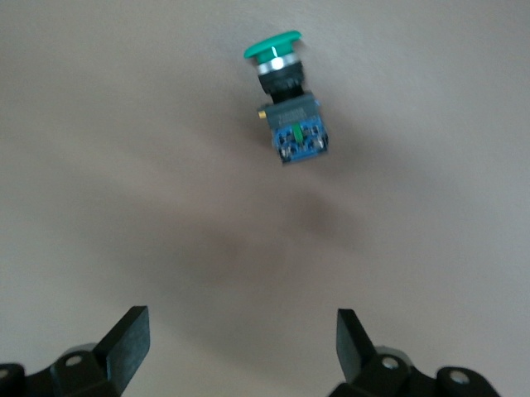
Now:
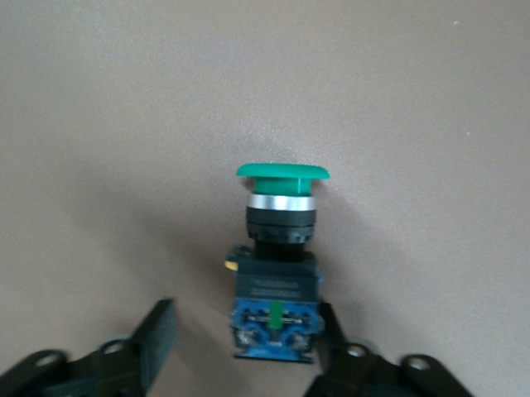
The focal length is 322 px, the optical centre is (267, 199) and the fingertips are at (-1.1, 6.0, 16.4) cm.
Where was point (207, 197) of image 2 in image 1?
[226, 74]
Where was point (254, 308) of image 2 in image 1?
[283, 132]
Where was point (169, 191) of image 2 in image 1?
[200, 76]
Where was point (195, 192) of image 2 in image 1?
[217, 72]
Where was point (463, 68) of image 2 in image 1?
out of view
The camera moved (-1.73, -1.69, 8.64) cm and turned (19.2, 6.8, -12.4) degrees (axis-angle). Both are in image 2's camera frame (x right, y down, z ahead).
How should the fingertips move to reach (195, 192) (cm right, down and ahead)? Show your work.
In image 1: (217, 72)
Lens distortion: small, but the point shifts too little to triangulate reliably
Depth ≈ 15.2 cm
Right of the camera = (x - centre x) * depth / focal length = (195 - 267) * 15.2 / 322 = -3.4 cm
Down from the camera = (y - centre y) * depth / focal length = (192 - 199) * 15.2 / 322 = -0.3 cm
From the fingertips = (right, down, depth) - fingertips = (-3.4, -0.3, 15.2) - (-1.1, 6.0, 16.4) = (-2.3, -6.3, -1.2) cm
Between the fingers? no
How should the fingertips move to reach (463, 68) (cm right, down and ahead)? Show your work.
In image 1: out of view, so can't triangulate
Depth ≈ 14.8 cm
Right of the camera ≈ 9.2 cm
Down from the camera ≈ -6.1 cm
From the fingertips = (right, down, depth) - fingertips = (9.2, -6.1, 14.8) - (-1.1, 6.0, 16.4) = (10.3, -12.1, -1.6) cm
Between the fingers? no
